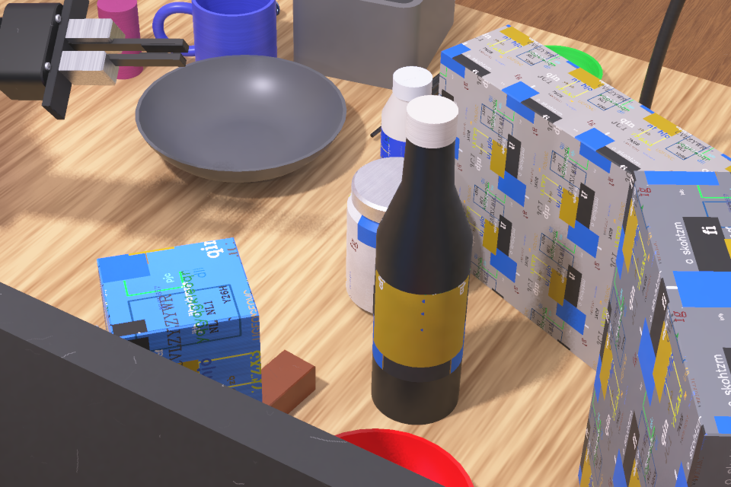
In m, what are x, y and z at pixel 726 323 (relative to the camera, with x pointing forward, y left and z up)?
(0.634, -0.167, -0.037)

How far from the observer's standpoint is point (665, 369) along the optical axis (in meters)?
0.648

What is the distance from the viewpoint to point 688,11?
2724mm

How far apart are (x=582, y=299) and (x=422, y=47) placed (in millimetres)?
374

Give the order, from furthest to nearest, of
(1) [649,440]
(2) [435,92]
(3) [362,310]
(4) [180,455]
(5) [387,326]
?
(2) [435,92] > (3) [362,310] > (5) [387,326] > (1) [649,440] > (4) [180,455]

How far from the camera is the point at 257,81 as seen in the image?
1198 mm

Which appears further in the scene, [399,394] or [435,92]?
[435,92]

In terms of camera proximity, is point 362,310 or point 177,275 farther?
point 362,310

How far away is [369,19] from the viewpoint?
47.11 inches

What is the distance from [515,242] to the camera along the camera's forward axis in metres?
0.974

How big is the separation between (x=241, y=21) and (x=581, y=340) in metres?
0.431

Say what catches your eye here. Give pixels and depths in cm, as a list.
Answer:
- mug (225,28): 118.6 cm

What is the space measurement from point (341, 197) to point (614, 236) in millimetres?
288

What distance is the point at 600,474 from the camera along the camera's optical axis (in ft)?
2.642

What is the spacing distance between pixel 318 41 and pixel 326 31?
1.4 centimetres

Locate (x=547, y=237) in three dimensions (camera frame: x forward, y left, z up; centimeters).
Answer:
(94.0, -12.5, 0.4)

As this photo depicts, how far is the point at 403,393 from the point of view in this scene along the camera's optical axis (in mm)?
896

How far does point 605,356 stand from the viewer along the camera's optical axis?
0.793m
